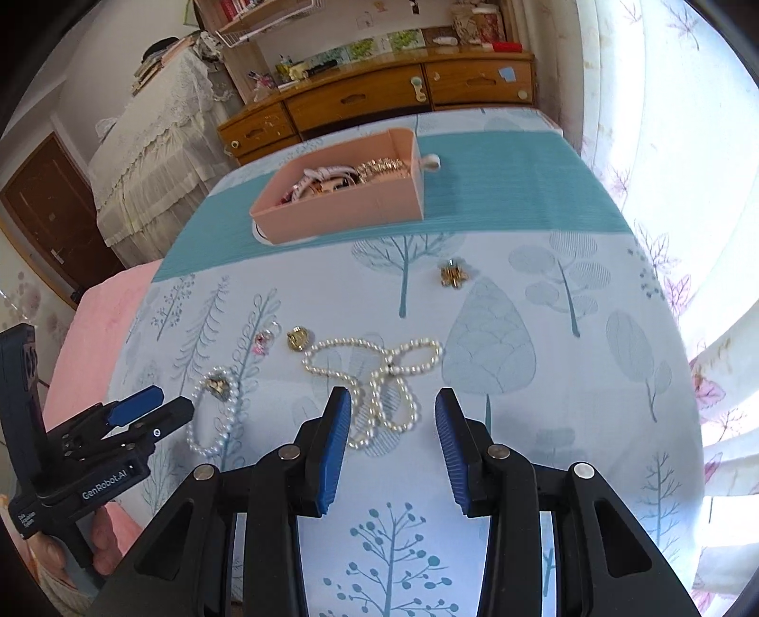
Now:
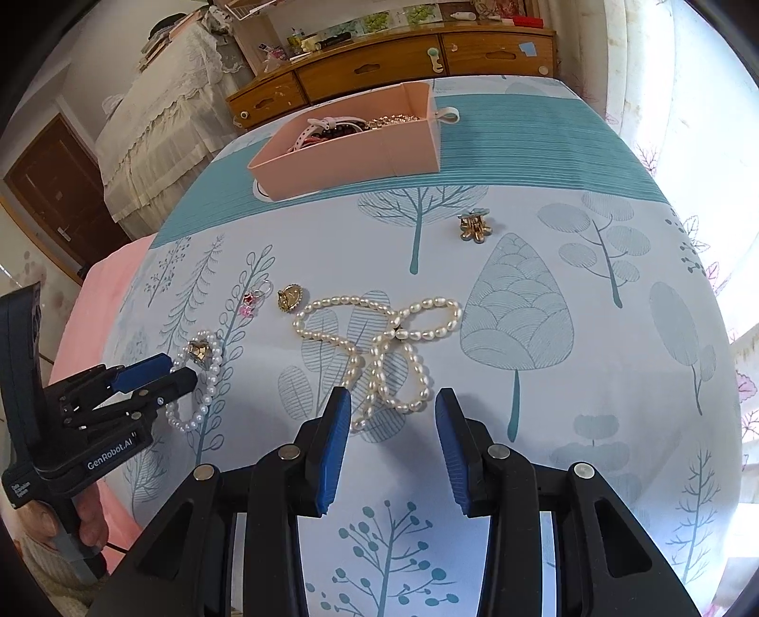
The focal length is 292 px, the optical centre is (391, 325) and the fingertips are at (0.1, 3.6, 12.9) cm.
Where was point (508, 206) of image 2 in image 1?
[483, 251]
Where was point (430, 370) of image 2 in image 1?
[418, 398]
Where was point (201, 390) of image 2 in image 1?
[220, 419]
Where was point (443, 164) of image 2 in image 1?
[426, 212]
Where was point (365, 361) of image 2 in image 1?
[365, 392]
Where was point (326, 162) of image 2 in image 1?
[322, 212]
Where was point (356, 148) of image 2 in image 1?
[349, 200]
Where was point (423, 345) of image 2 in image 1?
[412, 378]
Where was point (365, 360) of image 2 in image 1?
[365, 391]
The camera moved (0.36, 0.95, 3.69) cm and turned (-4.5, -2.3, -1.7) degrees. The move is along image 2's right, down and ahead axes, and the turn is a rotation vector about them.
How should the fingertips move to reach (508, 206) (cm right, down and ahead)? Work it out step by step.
Same point in image 1: (483, 251)
Lens distortion: too large to triangulate
Depth by eye: about 18.7 cm
Right of the camera: about 8.5 cm
Down from the camera: about -8.6 cm
From the fingertips = (right, down, depth) - fingertips = (8.5, -8.6, 18.7) - (0.1, 3.6, 12.9) = (8.4, -12.2, 5.8) cm
Between the fingers? no
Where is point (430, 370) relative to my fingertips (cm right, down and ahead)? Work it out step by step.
Same point in image 1: (418, 398)
Lens distortion: small
Corrected for the turn = (418, 398) rotated by (4.5, 2.3, 1.7) degrees = (428, 375)
Parallax in y = 375 - 370 = 5 px, too small to triangulate
Depth by eye: about 14.9 cm
Right of the camera = (x - centre x) * depth / focal length = (430 - 391) * 14.9 / 292 = 2.0 cm
Down from the camera = (y - centre y) * depth / focal length = (370 - 325) * 14.9 / 292 = 2.3 cm
From the fingertips = (right, down, depth) - fingertips = (2.0, 2.3, 14.9) - (0.1, 3.6, 12.9) = (1.9, -1.3, 2.0) cm
Between the fingers? no
